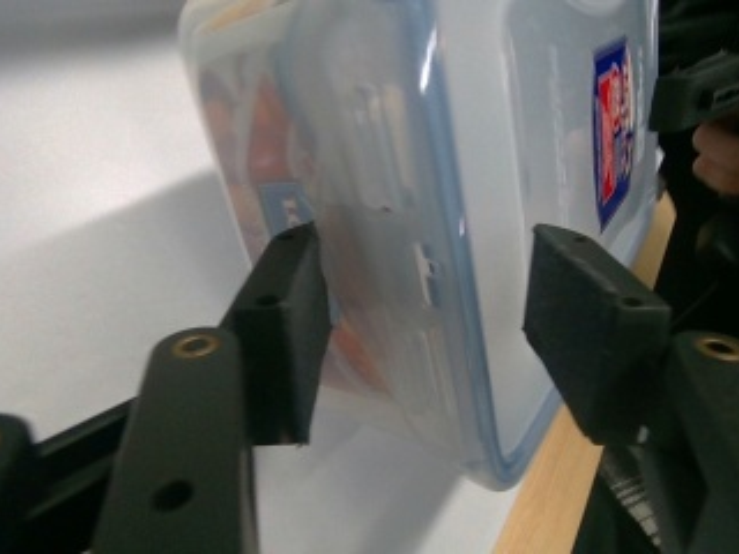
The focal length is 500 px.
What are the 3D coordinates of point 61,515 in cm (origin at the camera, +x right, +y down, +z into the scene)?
(-3.7, 2.9, 6.2)

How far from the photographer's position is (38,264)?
0.410ft

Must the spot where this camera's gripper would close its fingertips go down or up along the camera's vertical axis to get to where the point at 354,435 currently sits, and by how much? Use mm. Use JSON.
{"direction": "down", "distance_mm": 43}

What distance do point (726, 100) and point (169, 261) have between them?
217mm

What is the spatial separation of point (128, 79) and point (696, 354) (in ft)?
0.559

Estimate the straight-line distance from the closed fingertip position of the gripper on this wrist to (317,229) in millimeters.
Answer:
32

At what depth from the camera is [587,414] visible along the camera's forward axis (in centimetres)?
8.2

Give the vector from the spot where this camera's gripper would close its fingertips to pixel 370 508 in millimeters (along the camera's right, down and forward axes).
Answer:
(-15, 63, 37)

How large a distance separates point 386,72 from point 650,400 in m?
0.069

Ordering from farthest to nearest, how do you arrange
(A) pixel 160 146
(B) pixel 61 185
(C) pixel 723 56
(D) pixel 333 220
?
1. (C) pixel 723 56
2. (A) pixel 160 146
3. (B) pixel 61 185
4. (D) pixel 333 220

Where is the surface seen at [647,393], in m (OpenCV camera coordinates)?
(0.044, 0.018, 0.077)

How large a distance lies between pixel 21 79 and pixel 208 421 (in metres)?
0.133

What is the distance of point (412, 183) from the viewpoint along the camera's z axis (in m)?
0.091

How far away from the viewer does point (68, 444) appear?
2.62 inches

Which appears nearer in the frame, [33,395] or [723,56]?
[33,395]

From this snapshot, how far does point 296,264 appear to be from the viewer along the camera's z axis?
93 mm

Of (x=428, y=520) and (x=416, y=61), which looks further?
(x=428, y=520)

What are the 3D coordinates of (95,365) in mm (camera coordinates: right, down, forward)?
(-66, 21, 123)

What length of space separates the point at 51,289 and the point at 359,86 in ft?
0.298

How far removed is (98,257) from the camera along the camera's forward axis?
0.440 feet

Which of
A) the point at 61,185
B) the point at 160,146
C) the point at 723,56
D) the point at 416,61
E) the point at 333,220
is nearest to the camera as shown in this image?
the point at 416,61

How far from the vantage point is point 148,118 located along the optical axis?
0.160 metres

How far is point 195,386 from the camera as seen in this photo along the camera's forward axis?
66 mm

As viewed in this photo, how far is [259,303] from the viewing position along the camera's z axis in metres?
0.082

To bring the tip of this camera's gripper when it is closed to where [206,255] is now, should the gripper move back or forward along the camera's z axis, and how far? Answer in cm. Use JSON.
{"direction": "forward", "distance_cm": 4.0}

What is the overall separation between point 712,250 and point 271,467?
1.325ft

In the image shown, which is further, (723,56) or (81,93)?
(723,56)
